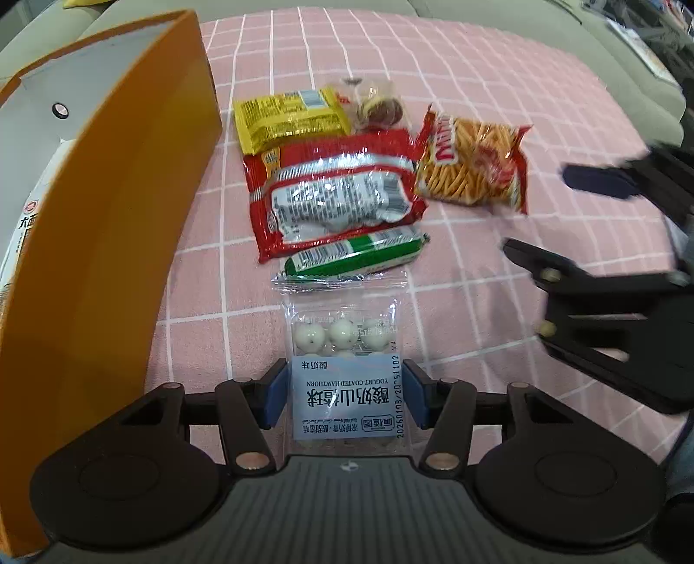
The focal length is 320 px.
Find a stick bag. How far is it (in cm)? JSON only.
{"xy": [473, 161], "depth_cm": 19.8}
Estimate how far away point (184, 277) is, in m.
0.184
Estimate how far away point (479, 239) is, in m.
0.214
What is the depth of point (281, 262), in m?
0.193
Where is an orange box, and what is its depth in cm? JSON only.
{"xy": [109, 217], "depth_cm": 11.4}
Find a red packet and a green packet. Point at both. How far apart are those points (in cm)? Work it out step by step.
Red packet: at (334, 195), depth ≈ 18.6 cm
Green packet: at (356, 256), depth ≈ 17.8 cm
Offset in the image plane ≈ 3.9 cm
Depth offset = 18.6 − 17.8 = 0.8 cm
Total distance = √(offset in the image plane² + depth offset²) = √(3.9² + 0.8²) = 4.0 cm
